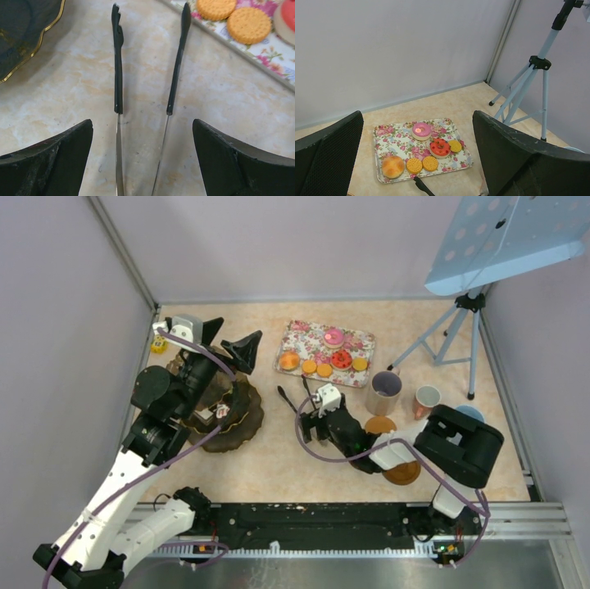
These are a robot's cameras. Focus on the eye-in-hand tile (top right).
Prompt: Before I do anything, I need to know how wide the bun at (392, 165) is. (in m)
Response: About 0.064 m.

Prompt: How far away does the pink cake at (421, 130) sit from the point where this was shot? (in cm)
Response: About 65.2 cm.

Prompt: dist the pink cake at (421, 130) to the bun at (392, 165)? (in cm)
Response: About 16.8 cm.

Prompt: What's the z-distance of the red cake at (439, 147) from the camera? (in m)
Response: About 0.604 m.

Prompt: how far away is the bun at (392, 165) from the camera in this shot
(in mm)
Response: About 524 mm.

